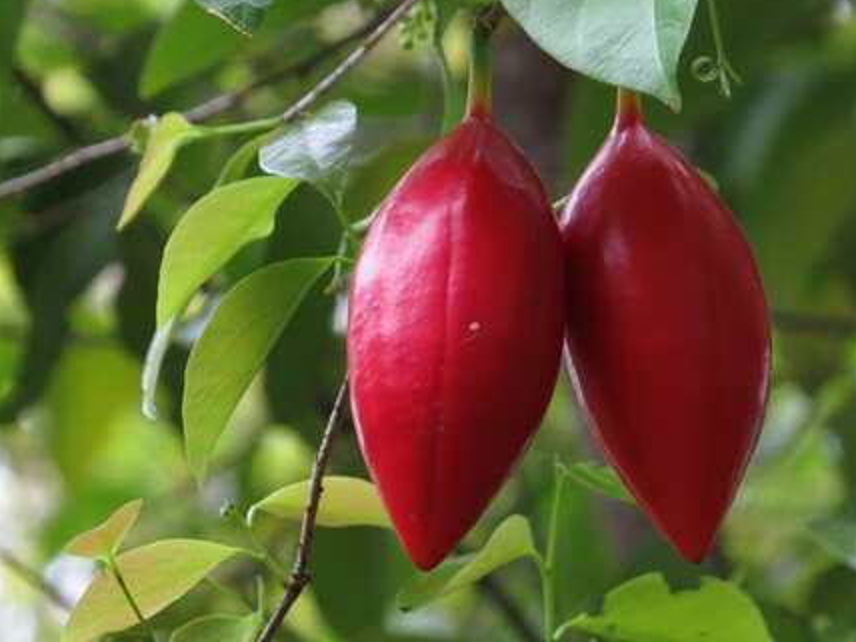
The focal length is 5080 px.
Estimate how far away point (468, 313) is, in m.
0.884
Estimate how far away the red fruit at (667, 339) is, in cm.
89.3
